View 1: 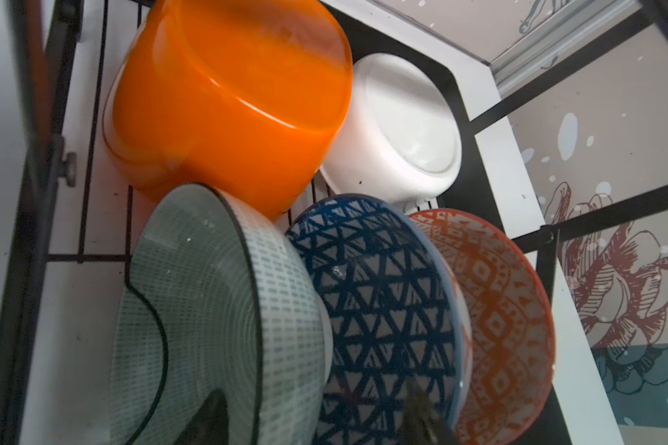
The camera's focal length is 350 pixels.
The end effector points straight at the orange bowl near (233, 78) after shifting 3 cm left and 7 cm up.
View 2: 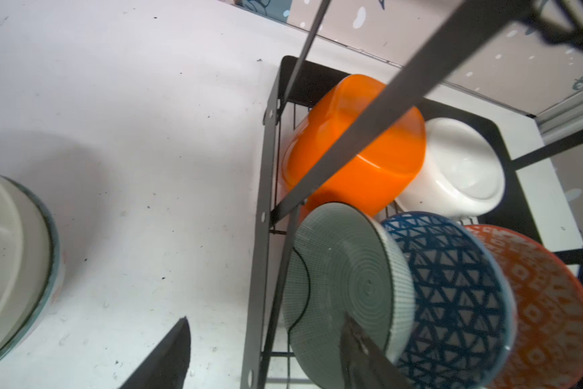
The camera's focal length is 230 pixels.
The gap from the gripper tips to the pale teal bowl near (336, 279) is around 10 cm.
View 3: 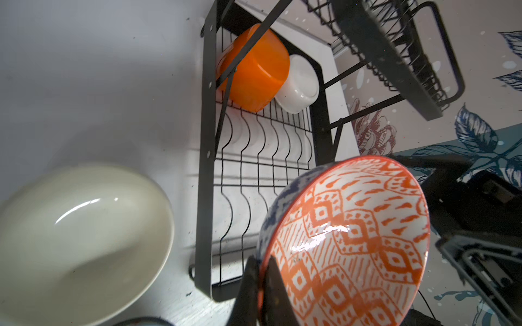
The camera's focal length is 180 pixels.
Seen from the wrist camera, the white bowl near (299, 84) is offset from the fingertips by 8 cm right.
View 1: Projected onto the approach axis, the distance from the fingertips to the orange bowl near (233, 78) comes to 7 cm.
